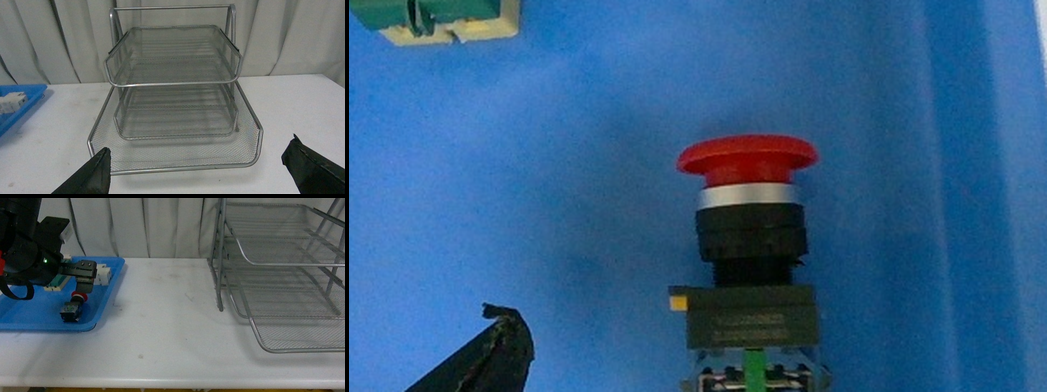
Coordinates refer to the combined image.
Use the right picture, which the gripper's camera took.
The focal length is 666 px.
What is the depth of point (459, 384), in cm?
8.0
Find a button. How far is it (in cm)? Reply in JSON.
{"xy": [748, 293], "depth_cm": 15.7}
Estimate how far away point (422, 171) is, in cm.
20.8
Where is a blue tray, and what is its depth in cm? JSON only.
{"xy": [361, 241], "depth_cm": 20.5}
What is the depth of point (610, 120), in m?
0.20
